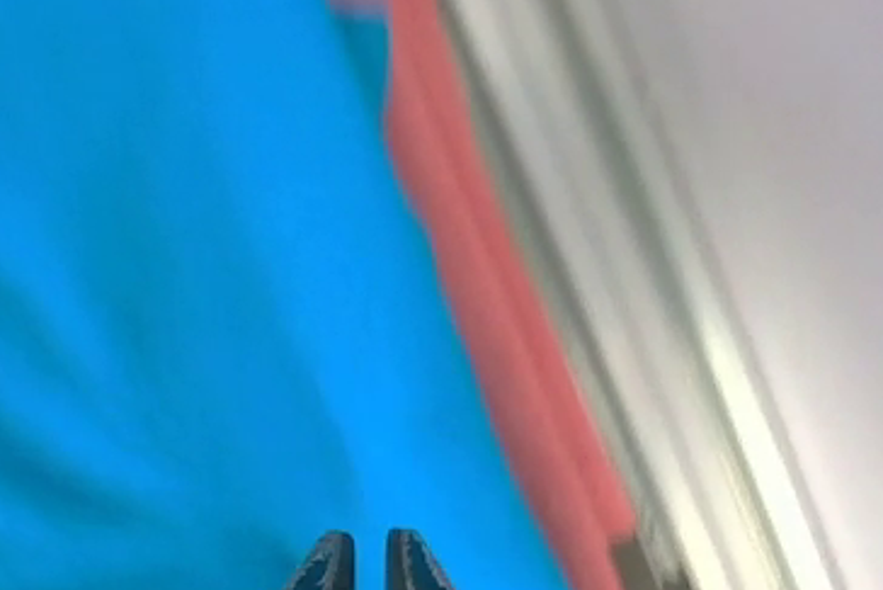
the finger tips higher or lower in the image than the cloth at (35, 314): lower
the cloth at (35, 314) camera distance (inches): 8
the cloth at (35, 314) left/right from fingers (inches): 3 to the left
